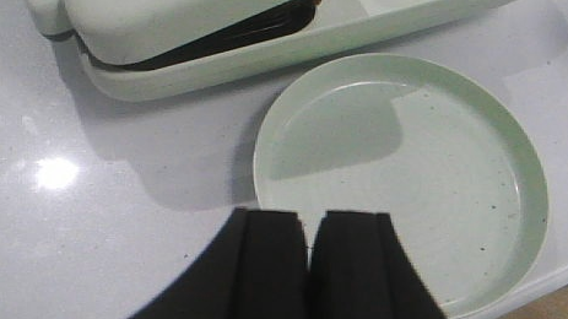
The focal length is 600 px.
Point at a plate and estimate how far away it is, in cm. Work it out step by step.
Pixel: (373, 133)
Edges: (277, 99), (541, 243)
Span in the image = sqrt((541 - 277)**2 + (243 - 99)**2) = 301 px
Real span ~ 18.5 cm
Depth = focal length * real span / span in the image = 600 * 18.5 / 301 = 36.9 cm
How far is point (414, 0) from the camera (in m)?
0.40
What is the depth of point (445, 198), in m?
0.39
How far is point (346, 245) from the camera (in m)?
0.10
